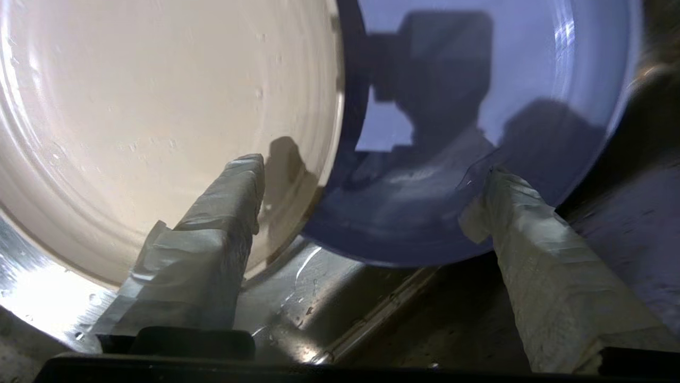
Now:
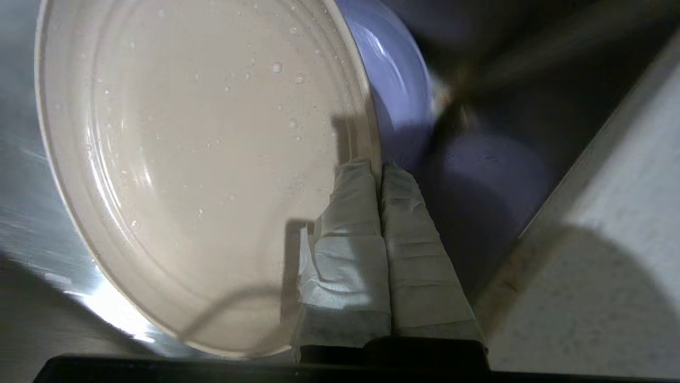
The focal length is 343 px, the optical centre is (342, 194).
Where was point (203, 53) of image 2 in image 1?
out of view
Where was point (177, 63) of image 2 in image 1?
out of view
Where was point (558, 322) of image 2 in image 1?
out of view
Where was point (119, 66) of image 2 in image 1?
out of view
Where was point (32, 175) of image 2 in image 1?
out of view
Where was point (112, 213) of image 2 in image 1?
out of view
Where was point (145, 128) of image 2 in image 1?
out of view
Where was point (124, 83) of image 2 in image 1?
out of view
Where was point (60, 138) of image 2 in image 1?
out of view
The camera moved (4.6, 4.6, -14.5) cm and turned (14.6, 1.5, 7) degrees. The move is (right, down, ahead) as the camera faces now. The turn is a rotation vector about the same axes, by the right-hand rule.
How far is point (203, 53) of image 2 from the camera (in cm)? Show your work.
Match in image 1: out of view, so can't triangulate
Depth by eye ≈ 14.4 cm
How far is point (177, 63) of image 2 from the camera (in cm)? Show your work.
Match in image 1: out of view, so can't triangulate
Depth by eye ≈ 14.9 cm
